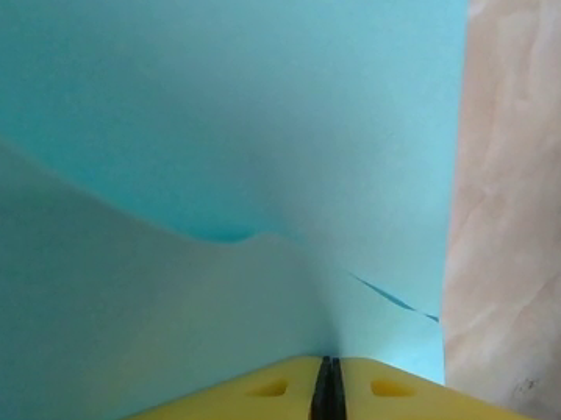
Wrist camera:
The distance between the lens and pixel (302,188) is 7.9 cm.
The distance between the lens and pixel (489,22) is 9.2 cm.
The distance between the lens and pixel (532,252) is 13.0 cm.
